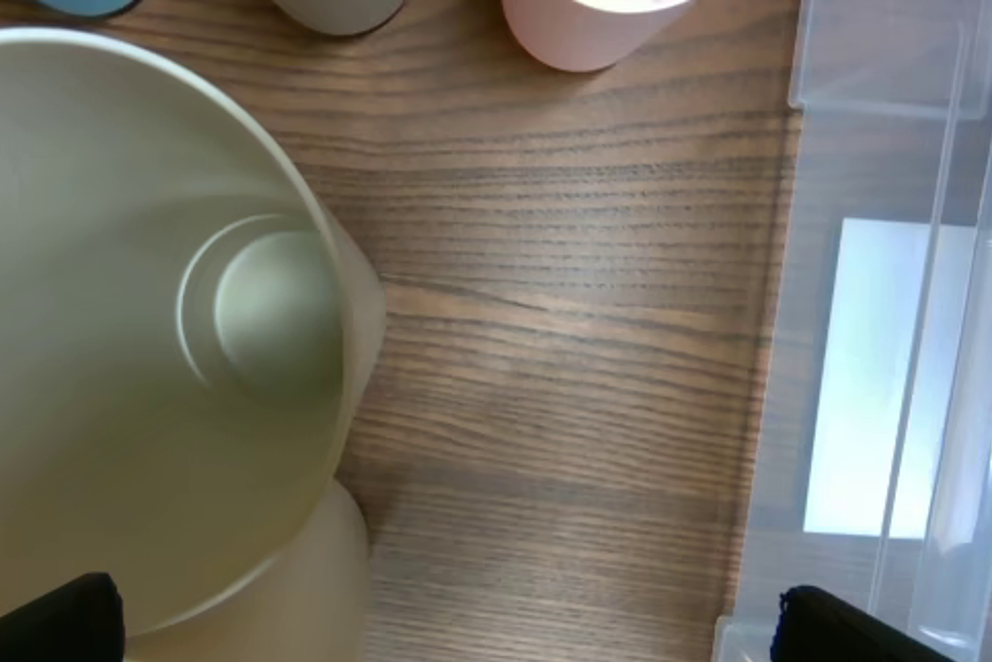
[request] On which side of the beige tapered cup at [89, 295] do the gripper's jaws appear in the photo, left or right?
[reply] right
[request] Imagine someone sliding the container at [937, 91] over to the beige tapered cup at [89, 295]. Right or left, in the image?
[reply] left
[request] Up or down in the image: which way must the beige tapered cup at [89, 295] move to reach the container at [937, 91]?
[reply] up
